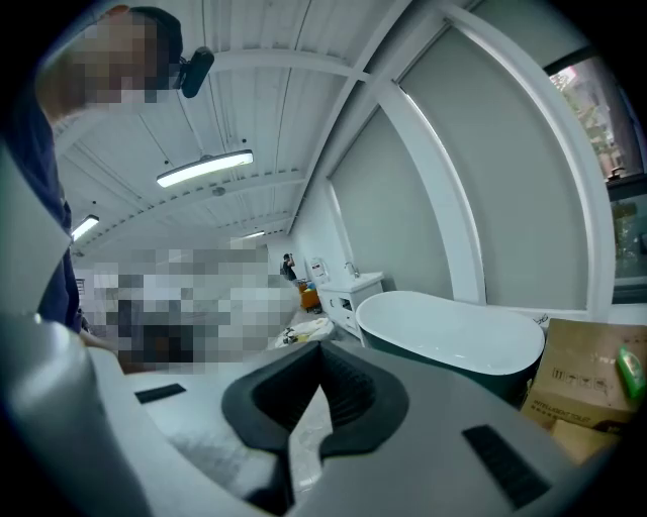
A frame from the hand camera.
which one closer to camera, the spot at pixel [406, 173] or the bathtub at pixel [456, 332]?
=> bathtub at pixel [456, 332]
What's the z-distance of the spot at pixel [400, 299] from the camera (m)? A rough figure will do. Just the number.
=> 1.3
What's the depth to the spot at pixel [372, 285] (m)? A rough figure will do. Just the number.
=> 1.7
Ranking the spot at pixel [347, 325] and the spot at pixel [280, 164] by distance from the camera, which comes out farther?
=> spot at pixel [280, 164]
